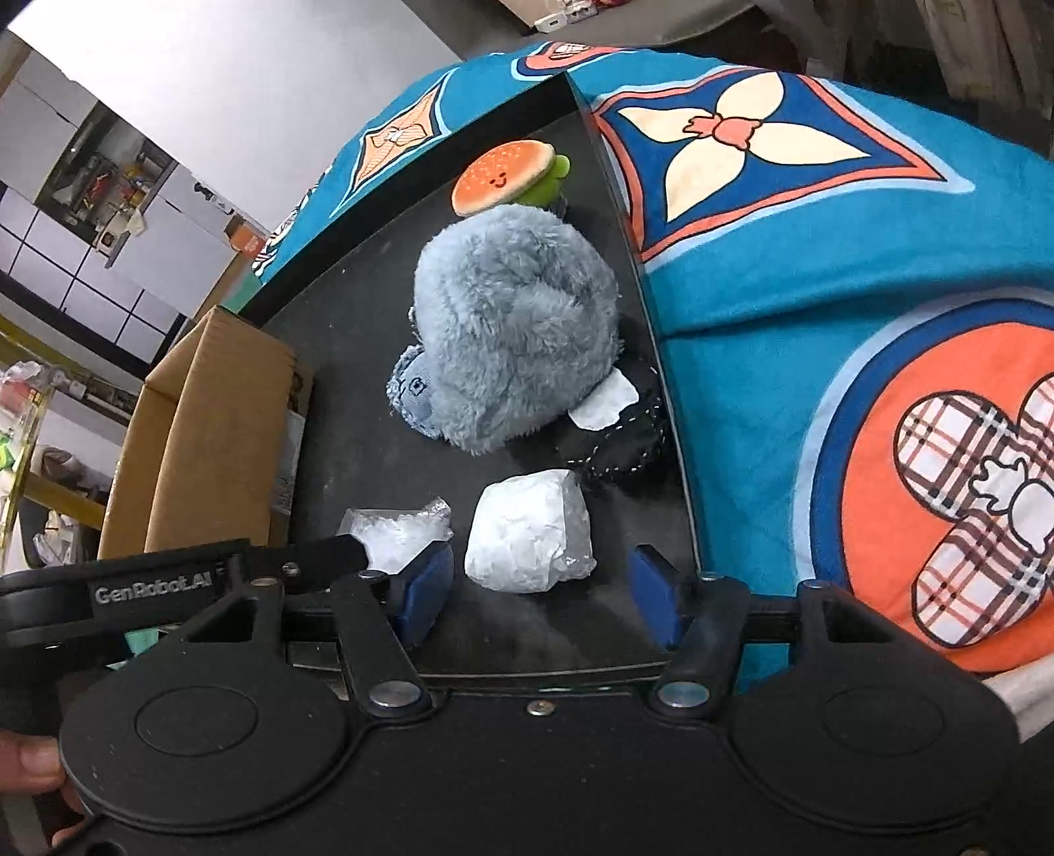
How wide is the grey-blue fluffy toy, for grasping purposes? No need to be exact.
8 centimeters

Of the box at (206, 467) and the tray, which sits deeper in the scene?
the tray

